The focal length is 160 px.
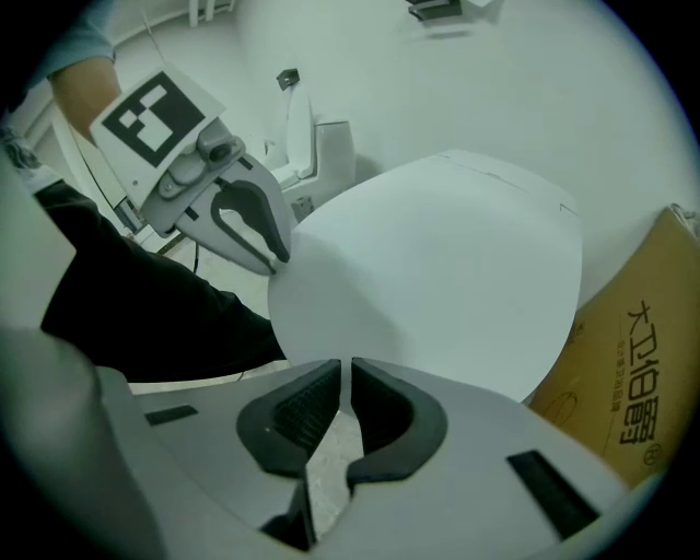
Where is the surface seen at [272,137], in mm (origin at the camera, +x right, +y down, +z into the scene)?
(-695, -1305, 1188)

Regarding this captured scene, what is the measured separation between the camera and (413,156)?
2.048 ft

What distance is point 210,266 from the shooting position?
1063 millimetres

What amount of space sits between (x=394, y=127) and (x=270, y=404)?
947 mm

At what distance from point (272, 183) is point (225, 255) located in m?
0.085

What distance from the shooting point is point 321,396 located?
0.257ft

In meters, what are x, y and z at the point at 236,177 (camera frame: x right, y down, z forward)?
(-0.100, -0.090, 0.120)

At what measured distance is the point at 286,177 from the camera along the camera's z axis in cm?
64.4

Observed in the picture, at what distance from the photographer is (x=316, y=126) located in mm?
534

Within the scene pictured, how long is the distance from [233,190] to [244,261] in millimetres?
71

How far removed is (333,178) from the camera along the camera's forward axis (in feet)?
2.311

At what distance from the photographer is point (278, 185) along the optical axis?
15.1 centimetres

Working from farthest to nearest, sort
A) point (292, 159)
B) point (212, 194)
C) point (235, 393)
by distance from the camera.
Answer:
point (292, 159) > point (212, 194) > point (235, 393)

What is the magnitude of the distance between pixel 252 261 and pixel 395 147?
0.860 meters

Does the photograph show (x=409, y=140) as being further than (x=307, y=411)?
Yes

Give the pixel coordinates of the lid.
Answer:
(438, 275)

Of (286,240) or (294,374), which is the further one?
(286,240)

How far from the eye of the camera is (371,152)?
77.8 centimetres
